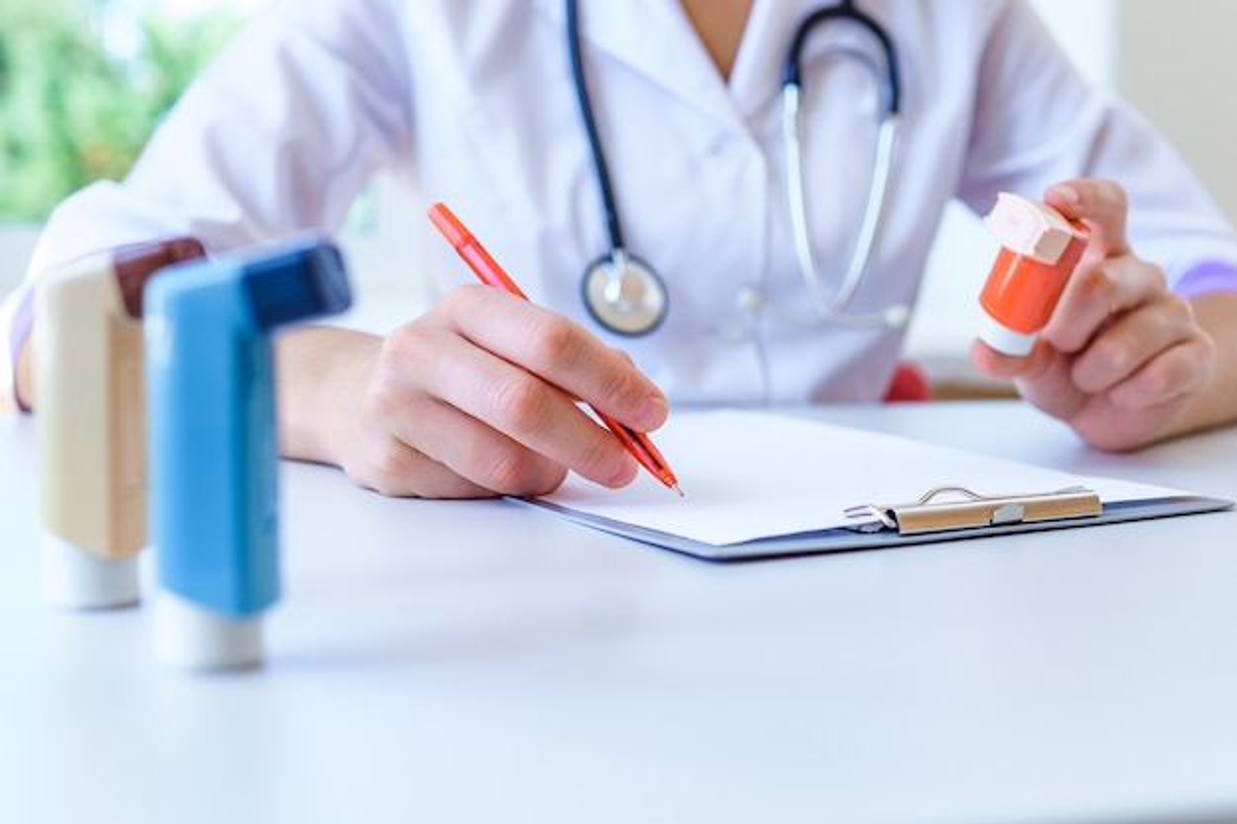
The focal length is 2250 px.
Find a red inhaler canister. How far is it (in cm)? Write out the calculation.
Pixel: (1026, 269)
Edge pixels: (1006, 352), (1044, 204)
Size in pixels = √((1044 − 1006)² + (352 − 204)²) = 153 px
Actual size ≈ 6.1 cm
Distance from the camera = focal length × actual size ÷ size in pixels = 2250 × 6.1 ÷ 153 = 89.7 cm
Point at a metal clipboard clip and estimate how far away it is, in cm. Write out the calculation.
Pixel: (977, 510)
Edge pixels: (846, 516), (1099, 502)
Size in pixels = √((1099 − 846)² + (516 − 502)²) = 253 px
Actual size ≈ 9.3 cm
Distance from the camera = focal length × actual size ÷ size in pixels = 2250 × 9.3 ÷ 253 = 82.7 cm
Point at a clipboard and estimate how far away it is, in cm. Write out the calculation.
Pixel: (842, 494)
Edge pixels: (516, 500), (1228, 500)
Size in pixels = 1228 − 516 = 712 px
Actual size ≈ 26.9 cm
Distance from the camera = focal length × actual size ÷ size in pixels = 2250 × 26.9 ÷ 712 = 85.0 cm
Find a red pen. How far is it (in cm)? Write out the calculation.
Pixel: (508, 285)
Edge pixels: (433, 206), (680, 494)
Size in pixels = √((680 − 433)² + (494 − 206)²) = 379 px
Actual size ≈ 14.2 cm
Distance from the camera = focal length × actual size ÷ size in pixels = 2250 × 14.2 ÷ 379 = 84.3 cm
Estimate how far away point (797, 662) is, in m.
0.669
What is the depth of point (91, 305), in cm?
65.4
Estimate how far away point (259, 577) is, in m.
0.631
